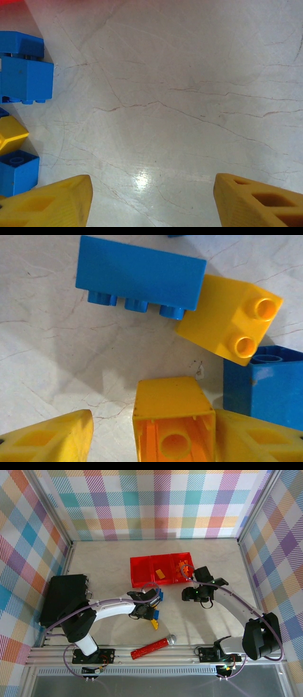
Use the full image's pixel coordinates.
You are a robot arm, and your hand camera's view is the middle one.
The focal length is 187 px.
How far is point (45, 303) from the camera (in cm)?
10.3
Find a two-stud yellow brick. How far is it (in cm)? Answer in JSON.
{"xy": [227, 318], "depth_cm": 7.7}
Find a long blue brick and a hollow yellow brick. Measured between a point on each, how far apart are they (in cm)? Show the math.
Long blue brick: at (142, 274), depth ≈ 7.0 cm
Hollow yellow brick: at (173, 415), depth ≈ 7.6 cm
Difference in the image plane ≈ 5.6 cm
Depth difference = 7.6 − 7.0 = 0.6 cm
Distance = √(difference in the image plane² + depth difference²) = √(5.6² + 0.6²) = 5.6 cm
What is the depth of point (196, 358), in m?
0.109
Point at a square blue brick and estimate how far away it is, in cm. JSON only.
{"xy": [263, 382], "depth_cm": 7.9}
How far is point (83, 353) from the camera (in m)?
0.109
